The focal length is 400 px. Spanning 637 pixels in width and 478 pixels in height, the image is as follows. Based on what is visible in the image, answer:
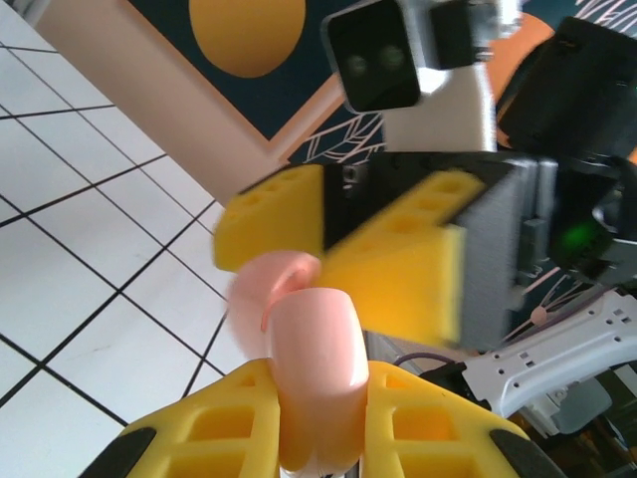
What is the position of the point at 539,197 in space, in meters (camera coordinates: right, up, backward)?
(0.083, 0.016, -0.145)

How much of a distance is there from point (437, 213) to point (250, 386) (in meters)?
0.07

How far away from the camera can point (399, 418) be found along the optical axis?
70 mm

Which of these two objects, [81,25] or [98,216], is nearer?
[98,216]

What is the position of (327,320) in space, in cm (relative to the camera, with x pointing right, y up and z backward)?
(0.2, -1.6, -8.0)

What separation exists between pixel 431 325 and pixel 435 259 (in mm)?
18

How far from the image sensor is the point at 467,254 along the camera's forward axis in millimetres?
105

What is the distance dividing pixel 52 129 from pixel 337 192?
409mm

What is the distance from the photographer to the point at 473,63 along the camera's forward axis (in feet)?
0.49

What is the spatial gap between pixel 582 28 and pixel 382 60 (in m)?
0.10

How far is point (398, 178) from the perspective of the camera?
6.74 inches

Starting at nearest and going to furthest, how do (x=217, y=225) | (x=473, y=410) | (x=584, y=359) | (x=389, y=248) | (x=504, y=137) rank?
1. (x=473, y=410)
2. (x=389, y=248)
3. (x=217, y=225)
4. (x=504, y=137)
5. (x=584, y=359)

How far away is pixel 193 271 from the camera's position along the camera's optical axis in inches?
18.05

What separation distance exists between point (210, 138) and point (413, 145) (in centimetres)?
55.7

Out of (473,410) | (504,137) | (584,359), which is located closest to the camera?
(473,410)

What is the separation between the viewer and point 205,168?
2.245 feet

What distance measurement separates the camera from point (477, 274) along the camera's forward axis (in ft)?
0.36

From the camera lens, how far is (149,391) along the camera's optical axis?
1.021ft

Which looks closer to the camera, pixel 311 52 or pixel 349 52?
pixel 349 52

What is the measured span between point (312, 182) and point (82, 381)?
9.13 inches

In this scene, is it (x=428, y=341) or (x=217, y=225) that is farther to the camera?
(x=217, y=225)

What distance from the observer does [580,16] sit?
56.4 cm

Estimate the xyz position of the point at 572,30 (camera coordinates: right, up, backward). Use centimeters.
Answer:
(11.7, 9.7, -17.9)
